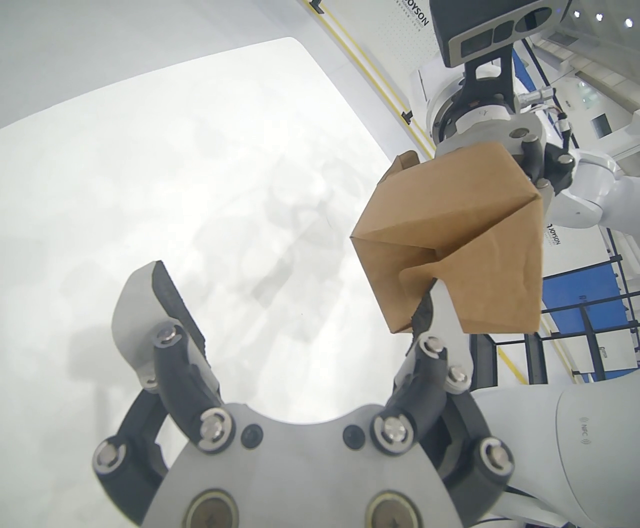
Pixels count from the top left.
The surface at (84, 269) — depth? (in mm)

180

Quick one: depth of the carton at (450, 235)? (in mm)

112

How far back from the surface at (105, 414) is the surface at (512, 396) along the optical axis? (in mm)

260

The surface at (341, 104) is less than 200 millimetres from camera, true? Answer yes or no.

no

Give the depth of the surface at (87, 132) relative to the camera. (in mm)

206

The surface at (390, 300) is it farther from camera than the surface at (350, 392)? Answer yes or no.

no

